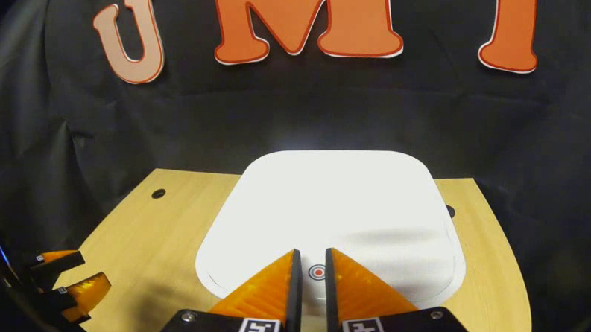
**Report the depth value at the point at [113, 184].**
About 0.661 meters.

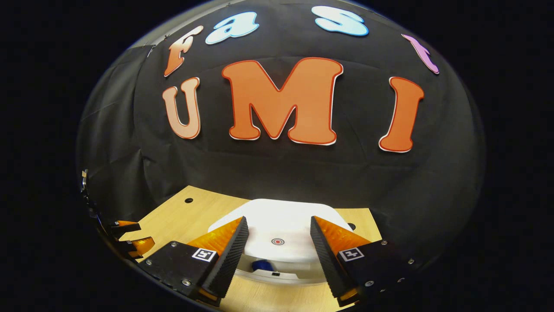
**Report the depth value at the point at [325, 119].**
About 0.377 meters.

